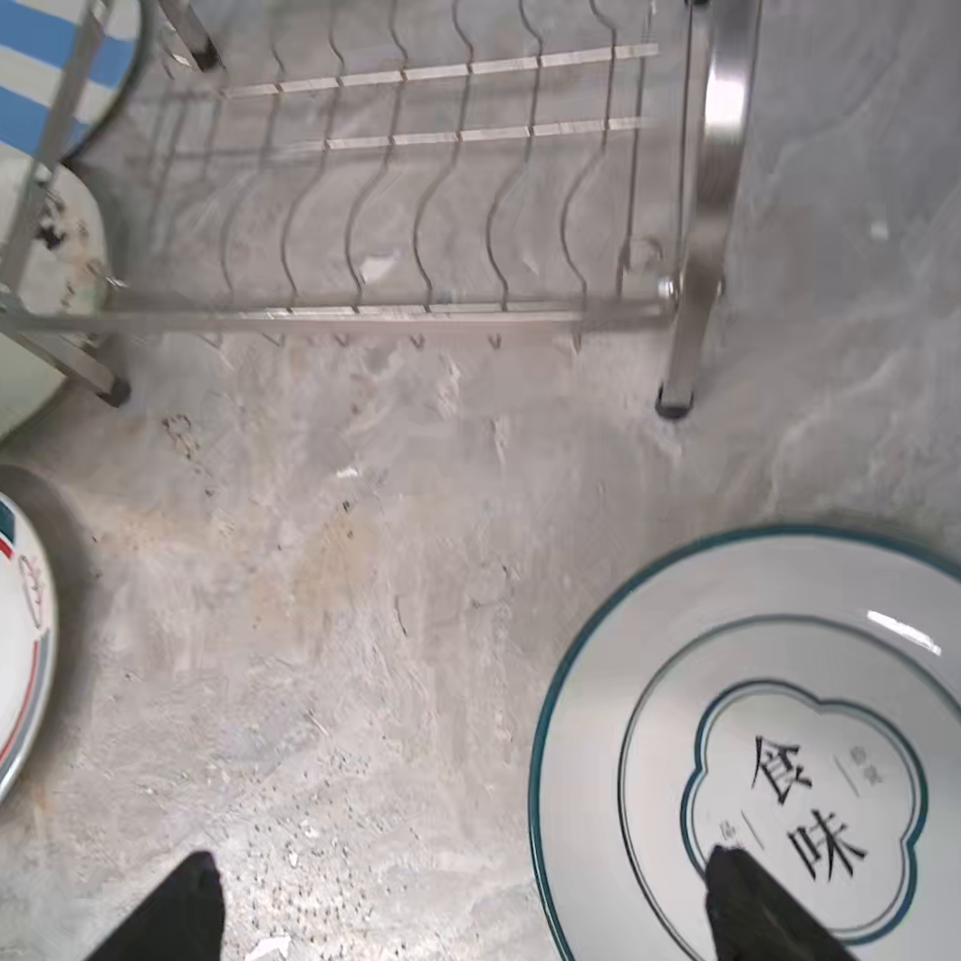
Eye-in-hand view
With fingertips that can travel 40 cm in a straight line, would the gripper fail to reach the plate seen at 808,699?
A) Yes B) No
B
With the dish rack seen at 403,168 held fixed, is a leftward move what the gripper needs to line up with it?
A) Yes B) No
A
To get the dish rack seen at 403,168 to the plate seen at 808,699, which way does it have to go in the frame: down or up?
A) down B) up
A
